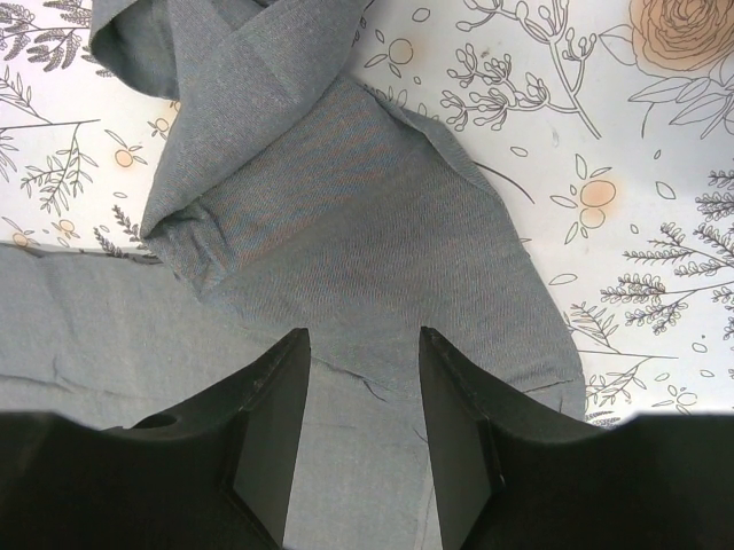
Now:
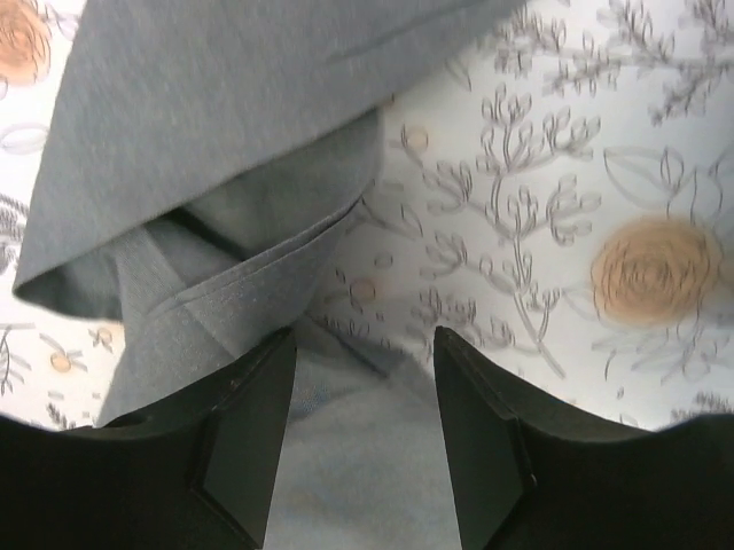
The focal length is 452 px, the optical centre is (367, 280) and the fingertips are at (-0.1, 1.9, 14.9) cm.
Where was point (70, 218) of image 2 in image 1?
out of view
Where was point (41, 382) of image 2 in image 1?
[107, 179]
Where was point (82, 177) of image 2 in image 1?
out of view
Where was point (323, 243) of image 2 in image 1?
out of view
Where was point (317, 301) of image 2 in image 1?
[357, 66]
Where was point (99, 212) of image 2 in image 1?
out of view
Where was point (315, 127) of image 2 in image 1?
out of view
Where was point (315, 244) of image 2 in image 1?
out of view
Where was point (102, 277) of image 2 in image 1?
[160, 57]
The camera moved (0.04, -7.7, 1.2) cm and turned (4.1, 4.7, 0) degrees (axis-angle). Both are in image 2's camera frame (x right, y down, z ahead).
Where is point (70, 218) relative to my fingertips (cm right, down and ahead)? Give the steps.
Same point in image 1: out of view, so can't triangulate
Depth ≈ 13.8 cm
Right of the camera = (x - centre x) * depth / focal length = (70 - 367) * 13.8 / 452 = -9.1 cm
Down from the camera = (y - centre y) * depth / focal length = (218 - 280) * 13.8 / 452 = -1.9 cm
Offset = (right, down, depth) - fingertips = (-9.1, -1.9, 13.8) - (-0.1, 1.9, 14.9) = (-9.0, -3.8, -1.1) cm
Between the fingers? no
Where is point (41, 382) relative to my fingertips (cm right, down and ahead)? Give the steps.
Same point in image 1: (107, 179)
Lens distortion: small
Corrected for the turn = (107, 179) rotated by (-4.1, -4.7, 0) degrees = (59, 208)
Parallax in y = 208 - 382 = -174 px
Pixels from centre = 208 - 280 = -72 px
Depth = (focal length * move down - pixels from centre * move ahead) / parallax = (452 * (-7.7) - (-72) * 1.2) / (-174) = (-3480.4 - (-86.4)) / (-174) = -3394 / (-174) = 19.5 cm
Right of the camera ≈ -14.3 cm
Down from the camera ≈ 4.5 cm
Offset = (right, down, depth) - fingertips = (-14.3, 4.5, 19.5) - (-0.1, 1.9, 14.9) = (-14.2, 2.6, 4.6) cm
Between the fingers? no
